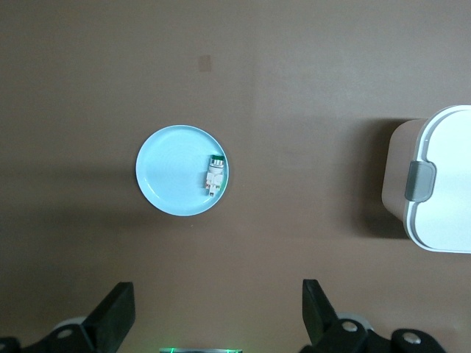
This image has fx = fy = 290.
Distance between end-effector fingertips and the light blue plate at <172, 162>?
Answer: 44.5 cm
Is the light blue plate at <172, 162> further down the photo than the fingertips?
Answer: no
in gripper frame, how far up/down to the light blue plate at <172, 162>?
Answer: up by 6.1 cm
